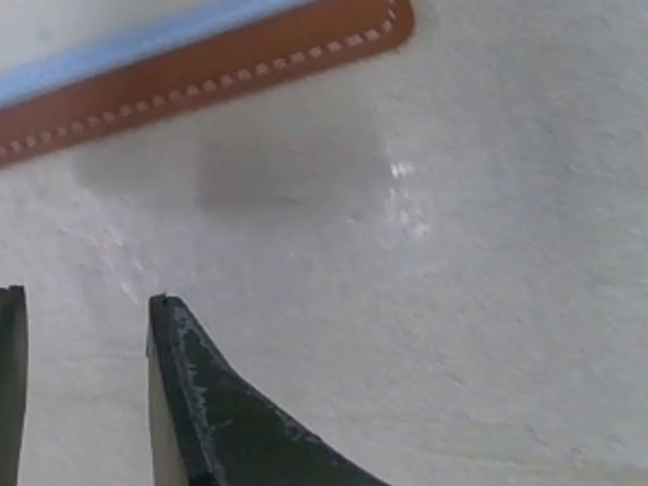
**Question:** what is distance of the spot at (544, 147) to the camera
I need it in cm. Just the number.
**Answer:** 16.0

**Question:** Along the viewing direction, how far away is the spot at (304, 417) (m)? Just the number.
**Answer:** 0.188

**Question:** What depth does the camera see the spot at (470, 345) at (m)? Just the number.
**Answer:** 0.179

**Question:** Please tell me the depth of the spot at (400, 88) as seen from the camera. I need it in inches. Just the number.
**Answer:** 6.1

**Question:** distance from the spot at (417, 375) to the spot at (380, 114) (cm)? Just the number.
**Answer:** 5.2

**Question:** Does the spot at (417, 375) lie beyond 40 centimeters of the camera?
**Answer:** Nope.

